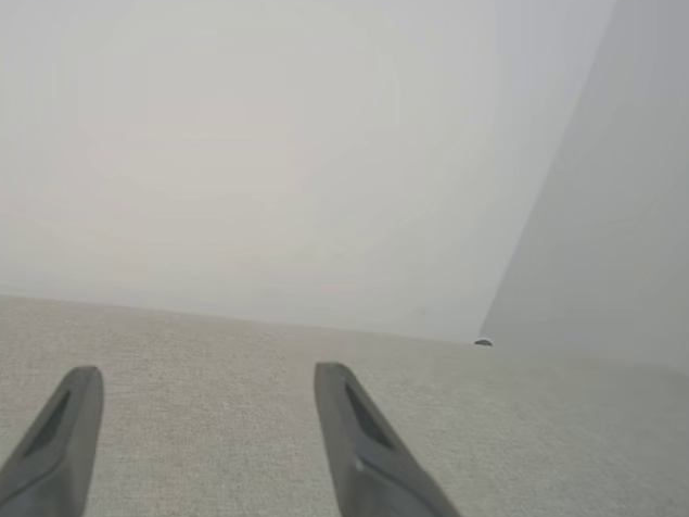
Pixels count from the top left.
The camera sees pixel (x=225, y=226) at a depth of 0.669 m.
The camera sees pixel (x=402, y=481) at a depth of 0.073 m.
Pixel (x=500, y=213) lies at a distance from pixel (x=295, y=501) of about 0.605 m.
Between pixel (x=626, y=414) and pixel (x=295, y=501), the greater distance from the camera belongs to pixel (x=626, y=414).
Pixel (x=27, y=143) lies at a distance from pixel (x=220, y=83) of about 0.234 m.
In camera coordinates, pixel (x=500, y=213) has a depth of 0.807 m.
